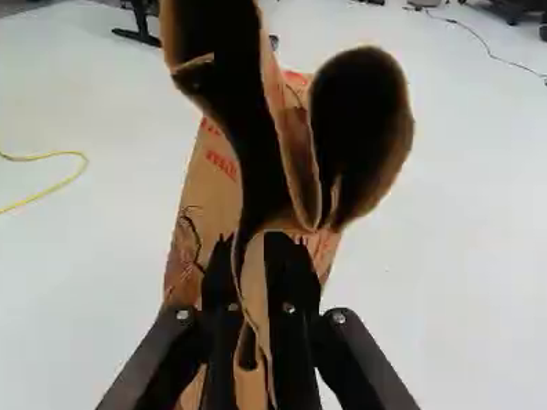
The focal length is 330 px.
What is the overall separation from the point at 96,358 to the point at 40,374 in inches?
5.42

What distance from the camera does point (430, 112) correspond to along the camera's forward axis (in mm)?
1887

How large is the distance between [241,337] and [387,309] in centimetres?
103.4

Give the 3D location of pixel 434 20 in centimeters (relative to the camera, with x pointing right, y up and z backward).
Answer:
(156.1, 180.4, -310.9)

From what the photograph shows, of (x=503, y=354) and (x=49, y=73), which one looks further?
(x=49, y=73)

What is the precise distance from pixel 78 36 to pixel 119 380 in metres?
3.188

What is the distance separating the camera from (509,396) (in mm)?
908

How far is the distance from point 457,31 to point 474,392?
10.100 ft

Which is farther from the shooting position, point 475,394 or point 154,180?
point 154,180

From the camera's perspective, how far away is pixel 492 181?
1.486m

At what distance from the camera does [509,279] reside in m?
1.150

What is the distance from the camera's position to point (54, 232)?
3.859 feet

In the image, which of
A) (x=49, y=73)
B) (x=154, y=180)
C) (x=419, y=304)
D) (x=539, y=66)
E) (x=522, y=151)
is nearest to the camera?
(x=419, y=304)

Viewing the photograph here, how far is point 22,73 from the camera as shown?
2.006m

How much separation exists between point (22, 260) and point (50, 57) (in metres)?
1.830

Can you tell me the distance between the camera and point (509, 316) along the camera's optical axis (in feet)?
3.466

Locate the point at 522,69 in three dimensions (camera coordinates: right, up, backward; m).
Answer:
(1.796, 0.982, -2.356)

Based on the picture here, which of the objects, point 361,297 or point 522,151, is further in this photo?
point 522,151

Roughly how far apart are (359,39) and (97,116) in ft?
6.993

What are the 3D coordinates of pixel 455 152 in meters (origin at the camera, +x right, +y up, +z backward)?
(0.882, 0.261, -1.625)

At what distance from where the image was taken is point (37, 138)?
154.8 cm

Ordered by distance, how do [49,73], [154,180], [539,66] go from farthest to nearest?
[539,66], [49,73], [154,180]

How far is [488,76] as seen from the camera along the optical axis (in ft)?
7.402
